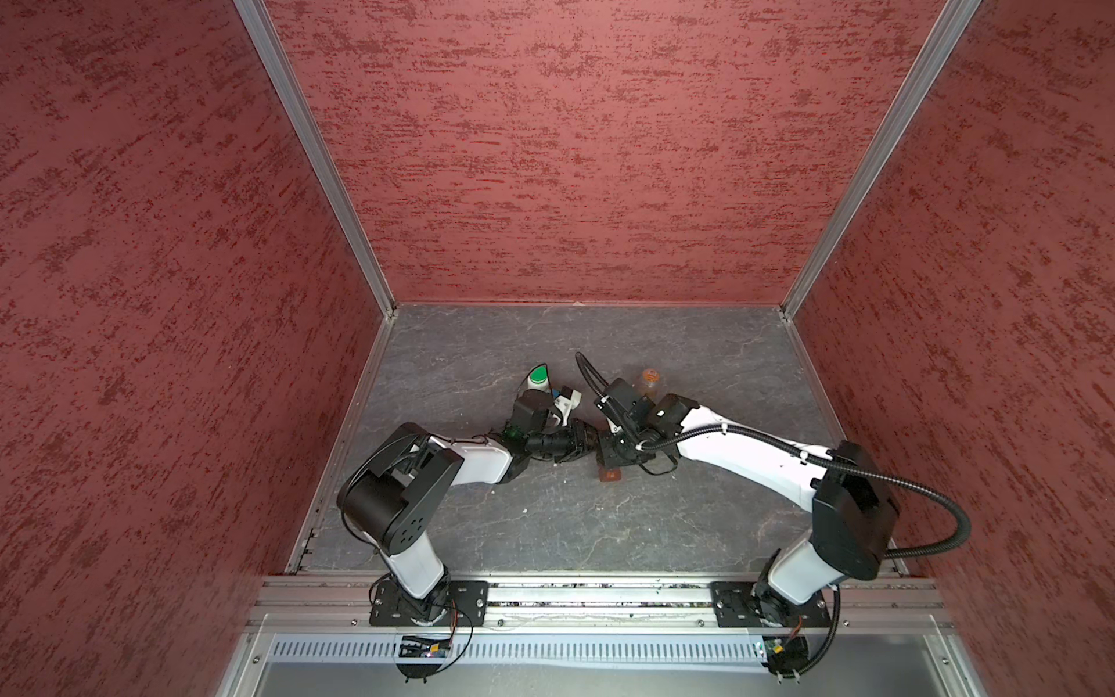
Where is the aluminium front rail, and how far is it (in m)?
(283, 605), 0.780 m
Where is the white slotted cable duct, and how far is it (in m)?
(746, 648), 0.723 m
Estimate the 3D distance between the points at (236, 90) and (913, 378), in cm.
133.7
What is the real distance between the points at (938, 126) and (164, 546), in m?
1.43
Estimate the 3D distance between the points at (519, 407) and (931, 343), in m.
0.77
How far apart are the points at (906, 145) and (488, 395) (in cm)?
104.7
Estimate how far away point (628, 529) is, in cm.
84.9
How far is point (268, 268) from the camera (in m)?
0.78
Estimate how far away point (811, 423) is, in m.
1.00
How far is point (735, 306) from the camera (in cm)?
124.5
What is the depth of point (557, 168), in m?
0.94
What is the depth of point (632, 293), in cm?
123.9
